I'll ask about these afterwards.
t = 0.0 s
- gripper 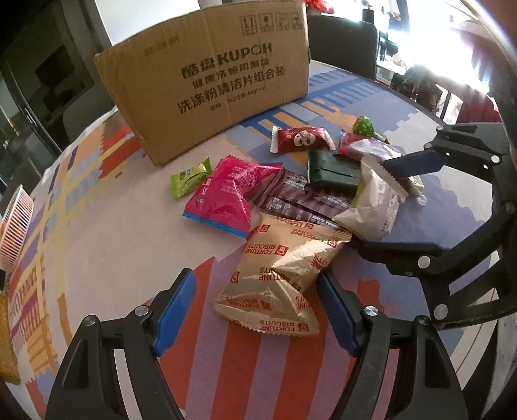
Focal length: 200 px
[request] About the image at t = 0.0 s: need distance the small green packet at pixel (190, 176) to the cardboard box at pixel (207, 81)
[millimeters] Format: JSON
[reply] {"result_mm": 97}
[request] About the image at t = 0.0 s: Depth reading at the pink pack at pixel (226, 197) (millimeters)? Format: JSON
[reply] {"result_mm": 139}
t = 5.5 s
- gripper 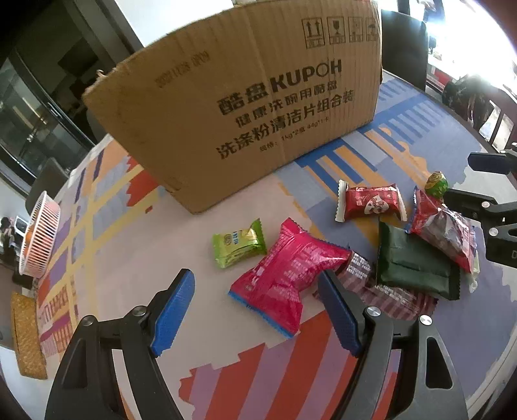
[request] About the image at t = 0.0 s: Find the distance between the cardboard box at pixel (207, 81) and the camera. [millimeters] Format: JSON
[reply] {"result_mm": 155}
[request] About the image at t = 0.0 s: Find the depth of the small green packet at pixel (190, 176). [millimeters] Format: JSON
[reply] {"result_mm": 171}
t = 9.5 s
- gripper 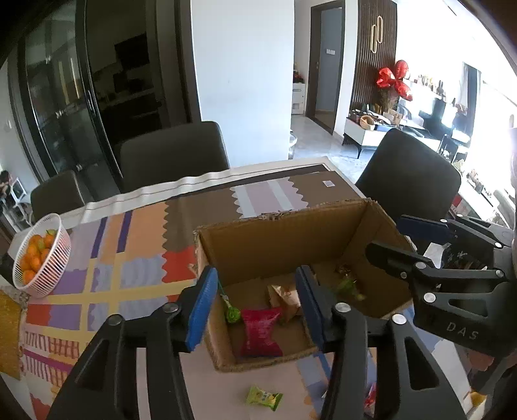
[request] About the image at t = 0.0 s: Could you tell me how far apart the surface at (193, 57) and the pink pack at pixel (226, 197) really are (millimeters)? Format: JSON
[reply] {"result_mm": 135}
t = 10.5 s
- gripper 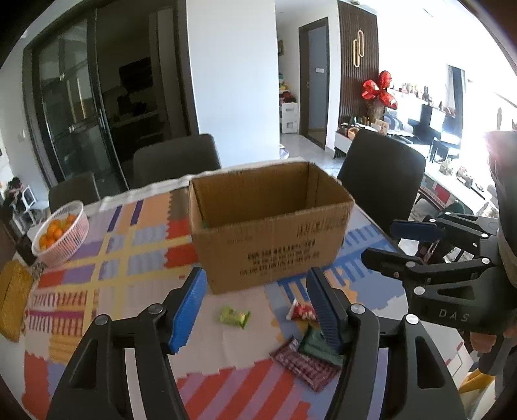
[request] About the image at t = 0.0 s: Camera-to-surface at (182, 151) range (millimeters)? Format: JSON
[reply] {"result_mm": 202}
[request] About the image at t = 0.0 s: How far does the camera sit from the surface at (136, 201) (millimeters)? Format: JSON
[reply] {"result_mm": 186}
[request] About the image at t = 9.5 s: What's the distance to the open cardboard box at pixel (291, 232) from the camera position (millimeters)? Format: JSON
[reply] {"result_mm": 237}
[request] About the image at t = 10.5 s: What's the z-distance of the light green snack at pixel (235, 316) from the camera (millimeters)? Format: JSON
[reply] {"result_mm": 275}
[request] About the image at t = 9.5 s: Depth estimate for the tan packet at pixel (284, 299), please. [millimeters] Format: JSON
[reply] {"result_mm": 255}
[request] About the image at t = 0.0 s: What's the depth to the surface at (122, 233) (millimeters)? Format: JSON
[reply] {"result_mm": 168}
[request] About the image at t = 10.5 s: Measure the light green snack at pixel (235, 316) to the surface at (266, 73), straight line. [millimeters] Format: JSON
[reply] {"result_mm": 1411}
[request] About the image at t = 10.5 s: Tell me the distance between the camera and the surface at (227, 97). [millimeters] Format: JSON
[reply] {"result_mm": 1141}
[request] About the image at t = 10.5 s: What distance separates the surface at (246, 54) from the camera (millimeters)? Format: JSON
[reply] {"result_mm": 969}
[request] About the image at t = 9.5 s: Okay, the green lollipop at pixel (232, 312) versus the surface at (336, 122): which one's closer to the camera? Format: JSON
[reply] {"result": "green lollipop at pixel (232, 312)"}
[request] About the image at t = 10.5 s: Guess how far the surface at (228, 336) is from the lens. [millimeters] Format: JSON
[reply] {"result_mm": 261}
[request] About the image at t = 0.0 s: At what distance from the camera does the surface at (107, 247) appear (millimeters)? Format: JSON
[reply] {"result_mm": 163}
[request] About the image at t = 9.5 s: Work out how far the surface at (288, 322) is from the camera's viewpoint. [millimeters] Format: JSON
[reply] {"result_mm": 260}
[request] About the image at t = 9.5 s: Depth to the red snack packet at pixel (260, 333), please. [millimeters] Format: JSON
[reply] {"result_mm": 230}
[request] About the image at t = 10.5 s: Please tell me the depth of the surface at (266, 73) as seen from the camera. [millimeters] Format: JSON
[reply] {"result_mm": 1091}
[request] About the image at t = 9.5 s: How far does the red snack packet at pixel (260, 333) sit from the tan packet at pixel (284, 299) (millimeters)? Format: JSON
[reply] {"result_mm": 57}
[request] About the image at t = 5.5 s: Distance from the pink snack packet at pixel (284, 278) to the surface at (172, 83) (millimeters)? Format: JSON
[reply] {"result_mm": 131}
